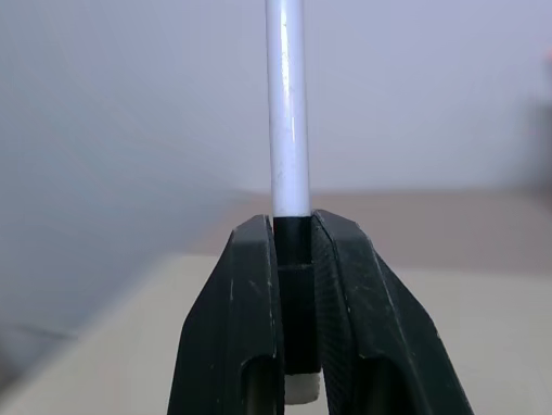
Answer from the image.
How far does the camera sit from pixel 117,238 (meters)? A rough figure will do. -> Roughly 0.84 m
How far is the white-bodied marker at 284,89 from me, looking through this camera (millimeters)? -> Roughly 100 mm
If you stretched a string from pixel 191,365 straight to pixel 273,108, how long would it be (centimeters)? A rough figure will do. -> Roughly 6 cm
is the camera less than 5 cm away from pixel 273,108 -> No
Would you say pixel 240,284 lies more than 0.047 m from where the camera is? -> Yes
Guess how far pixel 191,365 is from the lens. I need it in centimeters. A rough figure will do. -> Roughly 6 cm
